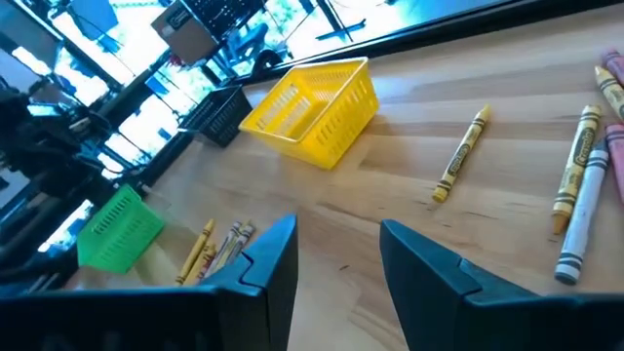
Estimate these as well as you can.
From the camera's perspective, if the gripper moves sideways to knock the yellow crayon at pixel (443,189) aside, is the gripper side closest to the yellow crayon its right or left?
Right

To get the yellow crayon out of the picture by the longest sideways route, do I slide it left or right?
Left

